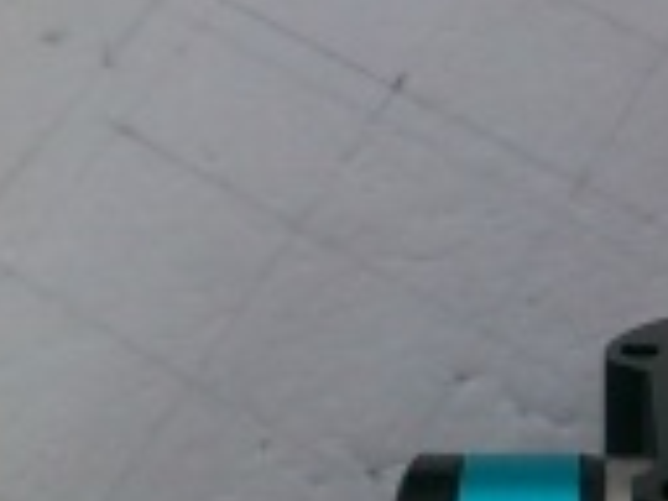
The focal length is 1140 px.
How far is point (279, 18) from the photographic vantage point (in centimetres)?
13.7

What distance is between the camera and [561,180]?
12.2 centimetres

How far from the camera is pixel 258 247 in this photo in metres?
0.125

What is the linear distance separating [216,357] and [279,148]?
2.5cm

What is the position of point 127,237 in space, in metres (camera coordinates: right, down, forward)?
(-0.021, -0.001, 0.129)

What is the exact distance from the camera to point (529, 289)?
0.385 ft

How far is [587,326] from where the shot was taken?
11.5cm

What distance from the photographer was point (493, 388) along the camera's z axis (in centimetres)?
11.4

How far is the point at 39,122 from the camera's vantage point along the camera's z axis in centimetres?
13.7

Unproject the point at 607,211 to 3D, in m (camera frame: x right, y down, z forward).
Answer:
(0.029, -0.004, 0.119)

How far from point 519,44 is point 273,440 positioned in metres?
0.052

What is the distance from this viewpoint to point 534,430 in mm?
111

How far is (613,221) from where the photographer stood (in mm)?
119

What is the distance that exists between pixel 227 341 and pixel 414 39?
40 mm

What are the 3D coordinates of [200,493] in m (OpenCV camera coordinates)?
(-0.013, 0.024, 0.116)
